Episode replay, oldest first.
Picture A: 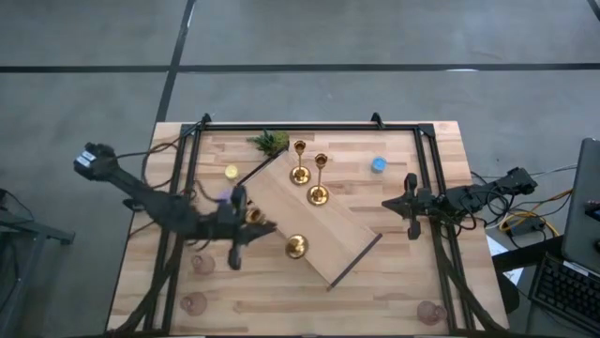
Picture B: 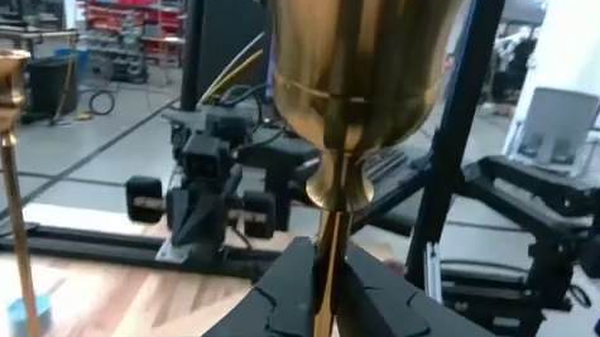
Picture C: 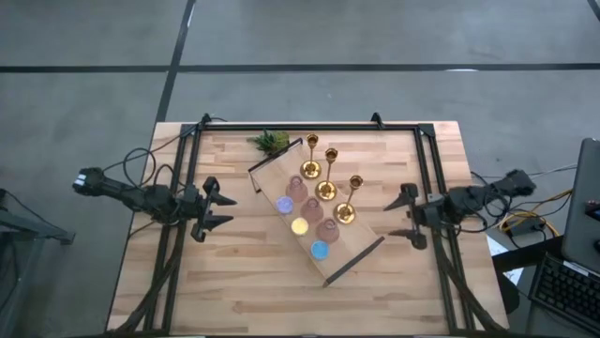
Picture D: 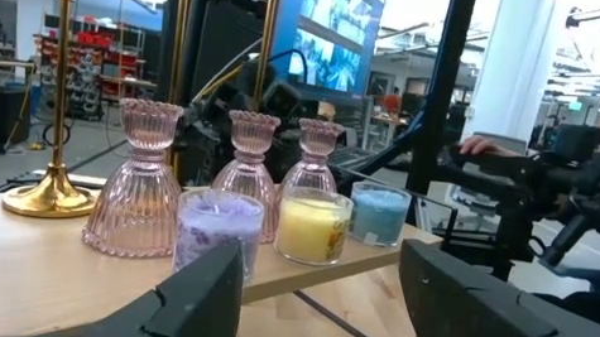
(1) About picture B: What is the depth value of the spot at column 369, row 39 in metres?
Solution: 0.070m
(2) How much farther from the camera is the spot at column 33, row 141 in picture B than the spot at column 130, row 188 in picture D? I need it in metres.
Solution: 3.113m
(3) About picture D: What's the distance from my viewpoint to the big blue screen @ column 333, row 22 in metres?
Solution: 1.178m
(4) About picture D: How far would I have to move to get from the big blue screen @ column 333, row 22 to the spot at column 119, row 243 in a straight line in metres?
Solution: 1.057m
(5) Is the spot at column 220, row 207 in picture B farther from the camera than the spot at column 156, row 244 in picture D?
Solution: yes
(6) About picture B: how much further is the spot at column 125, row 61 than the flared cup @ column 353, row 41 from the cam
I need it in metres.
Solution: 4.843m
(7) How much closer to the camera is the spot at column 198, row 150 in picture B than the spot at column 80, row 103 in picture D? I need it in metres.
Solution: 3.401m
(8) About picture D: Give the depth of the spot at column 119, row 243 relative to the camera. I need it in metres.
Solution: 0.250m
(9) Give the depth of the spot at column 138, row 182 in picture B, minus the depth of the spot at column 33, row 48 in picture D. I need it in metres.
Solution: -3.363m
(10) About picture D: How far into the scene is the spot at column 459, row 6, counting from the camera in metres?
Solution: 0.700m
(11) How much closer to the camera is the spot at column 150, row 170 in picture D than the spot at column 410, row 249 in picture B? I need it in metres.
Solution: 0.417m
